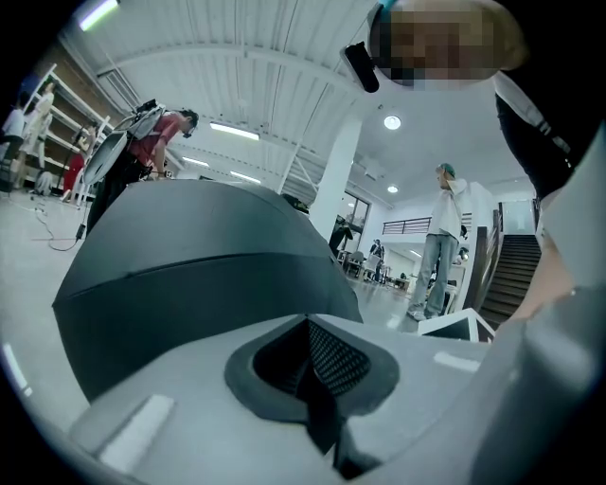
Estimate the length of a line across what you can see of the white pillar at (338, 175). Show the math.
Real size ≈ 30.2 cm
Opposite edges: (324, 171), (348, 179)
Size in pixels = √((348 − 324)² + (179 − 171)²) = 25 px
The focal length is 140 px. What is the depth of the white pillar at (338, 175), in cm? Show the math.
Depth = focal length × real size ÷ size in pixels = 140 × 30.2 ÷ 25 = 169.1 cm
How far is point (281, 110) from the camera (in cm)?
205.6
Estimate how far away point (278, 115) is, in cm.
218.5
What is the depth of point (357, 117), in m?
1.67
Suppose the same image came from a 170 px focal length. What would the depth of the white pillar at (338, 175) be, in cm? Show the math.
Depth = focal length × real size ÷ size in pixels = 170 × 30.2 ÷ 25 = 205.4 cm
